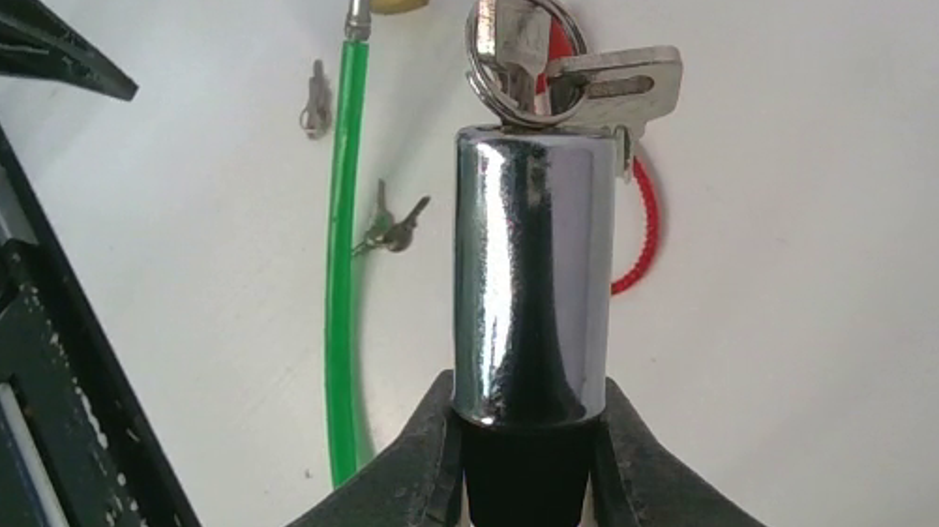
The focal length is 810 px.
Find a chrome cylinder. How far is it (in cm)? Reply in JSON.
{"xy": [536, 177], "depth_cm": 9.9}
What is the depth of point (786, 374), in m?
0.319
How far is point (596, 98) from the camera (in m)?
0.102
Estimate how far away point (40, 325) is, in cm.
50.6
